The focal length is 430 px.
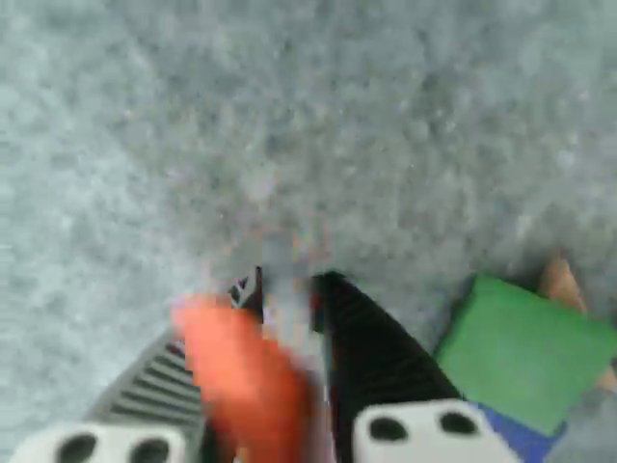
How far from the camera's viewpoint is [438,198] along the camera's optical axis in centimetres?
11.0

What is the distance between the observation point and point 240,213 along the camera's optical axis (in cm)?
11.1

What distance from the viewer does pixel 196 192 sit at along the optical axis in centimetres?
10.9

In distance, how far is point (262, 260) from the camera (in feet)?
0.382

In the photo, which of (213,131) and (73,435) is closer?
(73,435)

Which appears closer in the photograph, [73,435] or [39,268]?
[73,435]

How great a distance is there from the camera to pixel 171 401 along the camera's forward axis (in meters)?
0.081

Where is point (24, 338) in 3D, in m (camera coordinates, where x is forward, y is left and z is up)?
(0.126, 0.082, -0.030)

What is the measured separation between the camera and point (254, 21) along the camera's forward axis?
0.094 metres

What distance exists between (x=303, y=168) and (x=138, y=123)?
0.040 m

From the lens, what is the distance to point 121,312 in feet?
0.403

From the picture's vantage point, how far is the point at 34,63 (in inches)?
3.83

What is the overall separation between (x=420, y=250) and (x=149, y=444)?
7.7 cm

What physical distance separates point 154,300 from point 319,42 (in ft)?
0.261

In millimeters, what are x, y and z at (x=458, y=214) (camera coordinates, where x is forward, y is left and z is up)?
(112, -39, 5)

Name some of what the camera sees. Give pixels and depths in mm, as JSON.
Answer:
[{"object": "green square", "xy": [525, 351], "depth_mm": 110}]

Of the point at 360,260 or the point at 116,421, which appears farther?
the point at 360,260

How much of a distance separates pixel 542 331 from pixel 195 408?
8.2 centimetres
